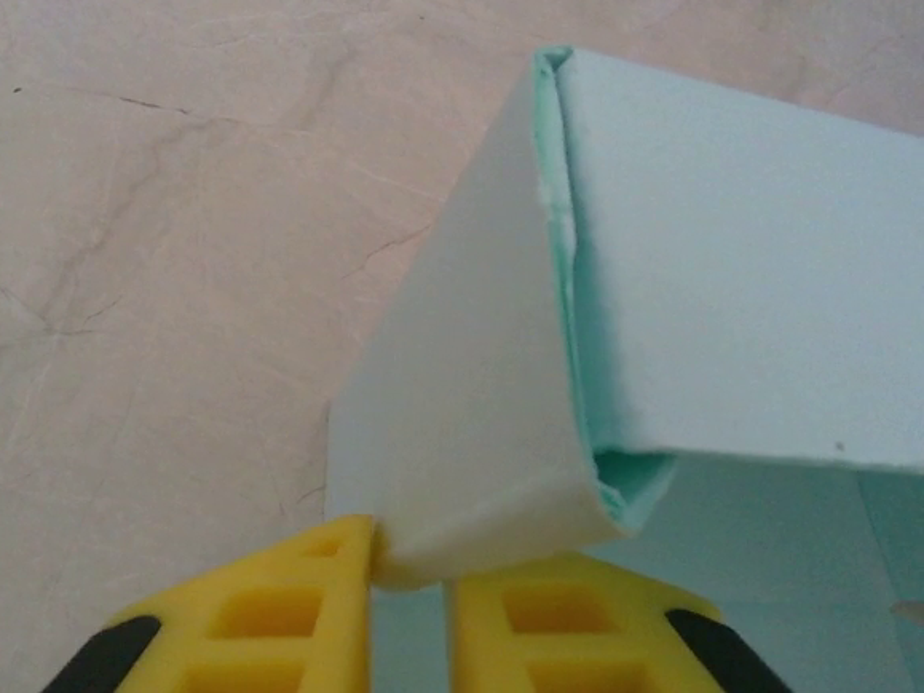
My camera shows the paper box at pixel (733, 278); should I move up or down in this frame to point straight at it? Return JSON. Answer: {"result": "up"}
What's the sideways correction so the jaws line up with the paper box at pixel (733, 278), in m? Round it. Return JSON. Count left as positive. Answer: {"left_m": -0.03}
